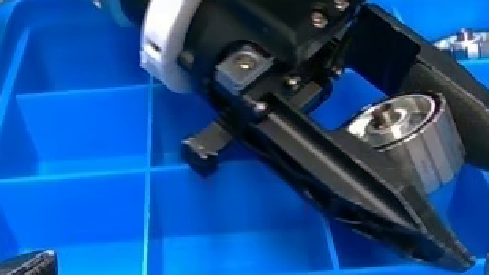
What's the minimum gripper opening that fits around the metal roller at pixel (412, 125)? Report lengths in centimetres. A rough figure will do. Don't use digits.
three centimetres
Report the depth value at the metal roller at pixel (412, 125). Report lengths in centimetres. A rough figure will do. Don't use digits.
seventeen centimetres
